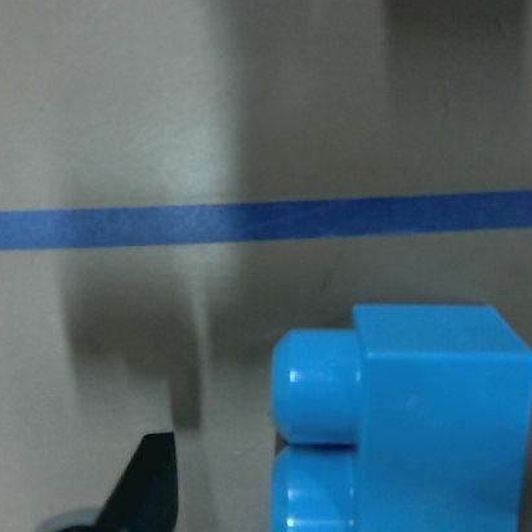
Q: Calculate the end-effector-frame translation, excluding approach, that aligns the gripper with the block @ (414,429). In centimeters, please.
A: right: 1 centimetre; up: 2 centimetres
